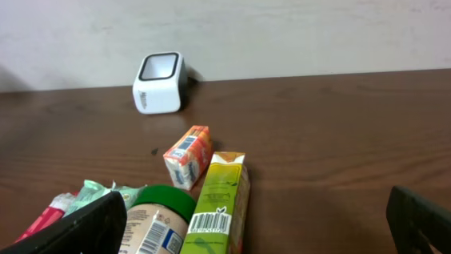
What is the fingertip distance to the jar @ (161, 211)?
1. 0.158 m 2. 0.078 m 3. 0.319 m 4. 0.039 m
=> 1
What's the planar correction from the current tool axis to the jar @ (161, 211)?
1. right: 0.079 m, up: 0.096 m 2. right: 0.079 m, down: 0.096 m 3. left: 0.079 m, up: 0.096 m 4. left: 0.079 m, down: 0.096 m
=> 4
